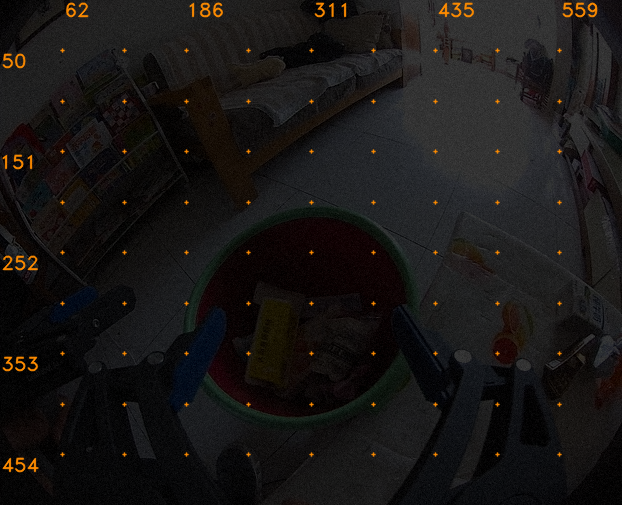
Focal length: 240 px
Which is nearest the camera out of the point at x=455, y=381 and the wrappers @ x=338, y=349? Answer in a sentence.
In this photo, of the point at x=455, y=381 and the wrappers @ x=338, y=349, the one closer to the camera is the point at x=455, y=381.
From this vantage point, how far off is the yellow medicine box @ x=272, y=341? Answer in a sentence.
The picture puts the yellow medicine box @ x=272, y=341 at a depth of 273 mm.
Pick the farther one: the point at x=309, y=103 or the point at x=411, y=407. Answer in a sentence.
From the camera's viewpoint, the farther of the point at x=309, y=103 and the point at x=411, y=407 is the point at x=309, y=103.
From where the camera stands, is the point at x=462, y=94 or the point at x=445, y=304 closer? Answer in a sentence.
Checking the point at x=462, y=94 against the point at x=445, y=304, the one with less depth is the point at x=445, y=304.
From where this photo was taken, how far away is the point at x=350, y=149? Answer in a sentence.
The point at x=350, y=149 lies at roughly 1174 mm from the camera.
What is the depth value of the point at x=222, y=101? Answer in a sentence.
The camera is separated from the point at x=222, y=101 by 989 mm.
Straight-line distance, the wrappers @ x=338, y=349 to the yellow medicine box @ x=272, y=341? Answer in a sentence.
In the real scene, the wrappers @ x=338, y=349 and the yellow medicine box @ x=272, y=341 are separated by 81 mm, point to point.
